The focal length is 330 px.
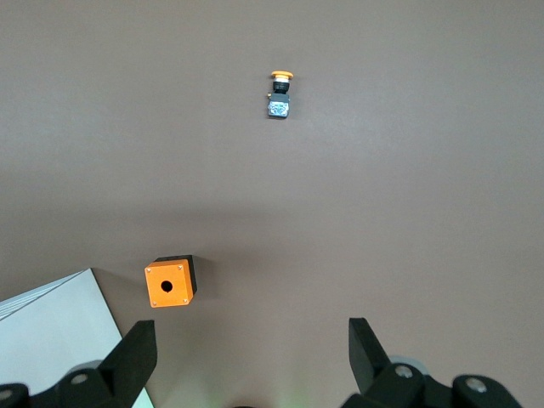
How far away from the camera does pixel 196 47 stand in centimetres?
59.8

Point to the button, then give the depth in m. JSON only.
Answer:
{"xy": [280, 93], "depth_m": 0.586}

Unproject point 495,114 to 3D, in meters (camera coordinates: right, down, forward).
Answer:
(0.407, -0.167, 0.598)

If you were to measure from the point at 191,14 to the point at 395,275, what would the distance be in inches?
24.60

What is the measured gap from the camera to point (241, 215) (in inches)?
25.22

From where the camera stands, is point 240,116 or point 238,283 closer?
point 240,116

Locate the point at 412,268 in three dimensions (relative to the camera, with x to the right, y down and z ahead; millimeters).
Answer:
(273, 124, 645)

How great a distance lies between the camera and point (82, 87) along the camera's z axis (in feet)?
2.016

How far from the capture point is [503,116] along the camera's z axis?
598mm

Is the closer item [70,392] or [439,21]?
[70,392]

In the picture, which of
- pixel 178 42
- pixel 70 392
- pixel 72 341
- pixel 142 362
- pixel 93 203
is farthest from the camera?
pixel 93 203

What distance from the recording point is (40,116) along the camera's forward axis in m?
0.625

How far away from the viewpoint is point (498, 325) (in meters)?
0.656

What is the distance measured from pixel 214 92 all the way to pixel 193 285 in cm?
37.1

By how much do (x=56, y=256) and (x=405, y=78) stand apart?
0.762 meters

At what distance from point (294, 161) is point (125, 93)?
343 millimetres

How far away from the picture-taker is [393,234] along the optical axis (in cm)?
63.6

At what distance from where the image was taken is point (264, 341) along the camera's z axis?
0.677 m
